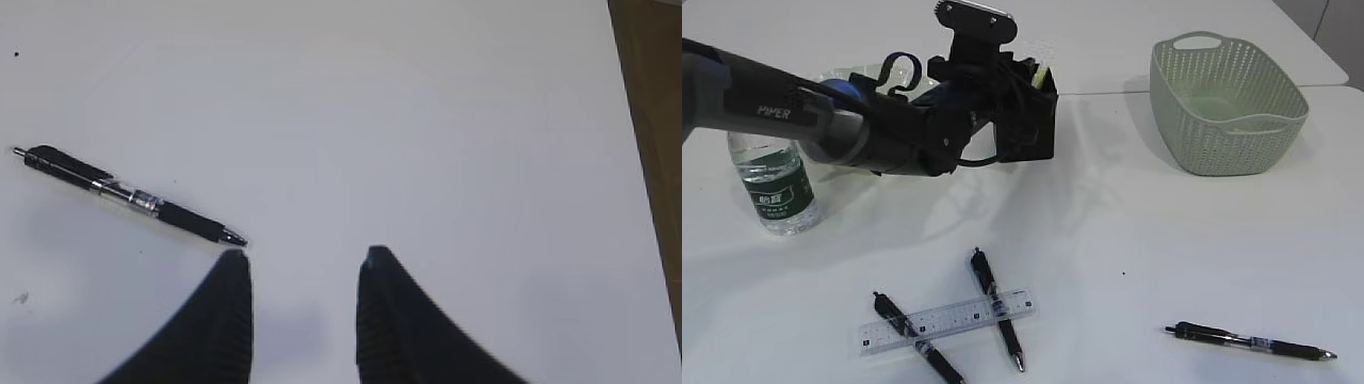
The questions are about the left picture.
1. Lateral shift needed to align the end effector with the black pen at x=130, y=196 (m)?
Left 0.097 m.
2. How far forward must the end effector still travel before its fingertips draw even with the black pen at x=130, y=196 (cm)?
19.8 cm.
